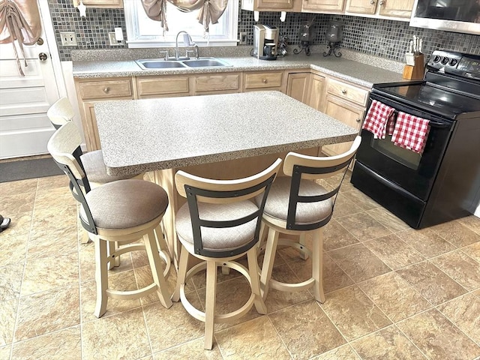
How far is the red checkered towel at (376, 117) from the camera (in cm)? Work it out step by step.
Edge pixels: (387, 105), (374, 138)
Physical size ≈ 26.2 cm
Size in pixels = √((387 - 374)² + (138 - 105)²) = 35 px
Focal length ≈ 340 px
Distance from the camera = focal length × physical size / size in pixels = 340 × 26.2 / 35 = 254.5 cm
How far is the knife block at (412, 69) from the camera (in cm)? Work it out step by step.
Edge pixels: (414, 53), (414, 80)
Physical size ≈ 22.5 cm
Size in pixels = 80 - 53 = 27 px
Distance from the camera = focal length × physical size / size in pixels = 340 × 22.5 / 27 = 283.3 cm
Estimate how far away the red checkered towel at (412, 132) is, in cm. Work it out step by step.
Edge pixels: (394, 128), (427, 138)
Physical size ≈ 23.3 cm
Size in pixels = √((427 - 394)² + (138 - 128)²) = 34 px
Distance from the camera = focal length × physical size / size in pixels = 340 × 23.3 / 34 = 233.0 cm
